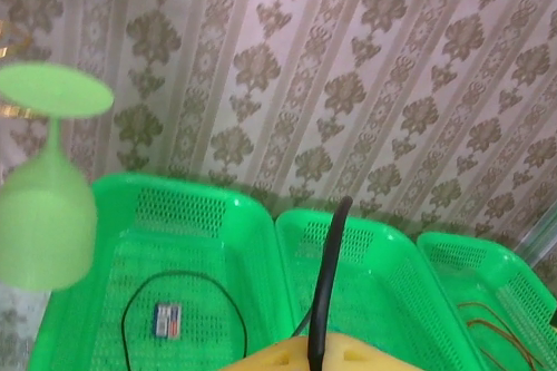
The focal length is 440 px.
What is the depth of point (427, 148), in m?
0.77
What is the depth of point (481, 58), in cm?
67.5
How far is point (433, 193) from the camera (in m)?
0.84
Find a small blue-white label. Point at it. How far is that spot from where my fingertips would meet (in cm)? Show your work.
Where the fingertips would meet: at (318, 359), depth: about 9.4 cm
Small blue-white label: at (168, 313), depth: about 58.4 cm
Forward = object depth - fingertip depth = 58.4 - 9.4 = 49.0 cm
Right of the fingertips: about -19.3 cm
Down from the fingertips: about 11.9 cm
Distance = sqrt(forward^2 + right^2 + down^2) = sqrt(49.0^2 + (-19.3)^2 + 11.9^2) = 54.0 cm
